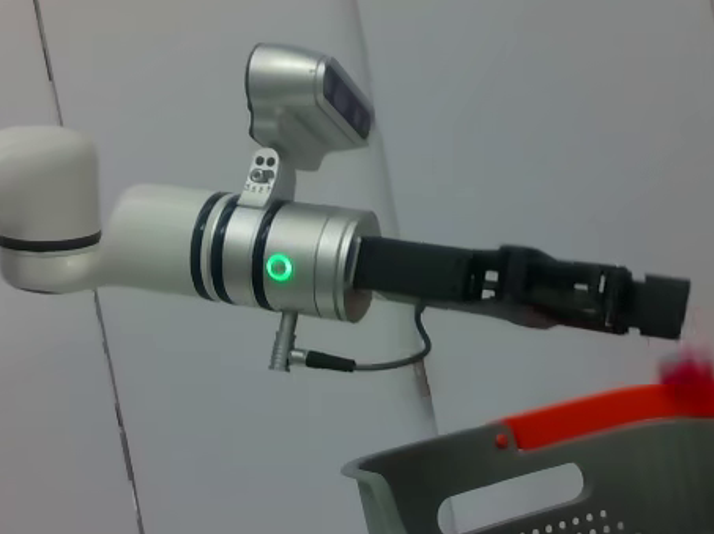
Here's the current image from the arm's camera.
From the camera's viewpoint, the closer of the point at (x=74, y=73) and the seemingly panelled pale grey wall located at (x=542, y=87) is the seemingly panelled pale grey wall located at (x=542, y=87).
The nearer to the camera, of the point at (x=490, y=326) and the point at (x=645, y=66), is the point at (x=645, y=66).
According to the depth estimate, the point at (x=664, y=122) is 65.3 cm from the camera.
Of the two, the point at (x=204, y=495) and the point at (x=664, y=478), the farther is the point at (x=204, y=495).
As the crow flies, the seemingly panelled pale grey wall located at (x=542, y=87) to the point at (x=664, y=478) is 31.0 cm.
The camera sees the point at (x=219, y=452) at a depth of 90.2 cm.
